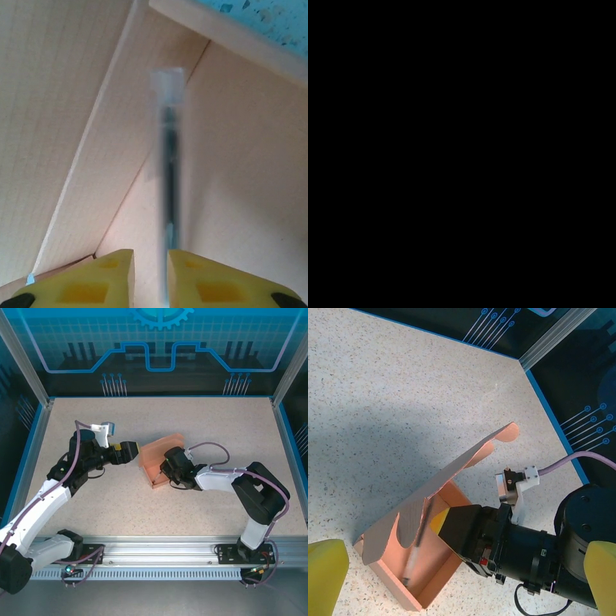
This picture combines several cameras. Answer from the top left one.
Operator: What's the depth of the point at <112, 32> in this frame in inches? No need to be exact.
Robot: 3 inches
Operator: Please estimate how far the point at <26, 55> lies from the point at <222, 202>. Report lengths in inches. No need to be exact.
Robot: 3 inches
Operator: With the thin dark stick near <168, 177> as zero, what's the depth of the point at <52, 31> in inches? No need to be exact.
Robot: -2 inches
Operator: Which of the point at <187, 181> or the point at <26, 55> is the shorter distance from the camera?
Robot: The point at <26, 55>
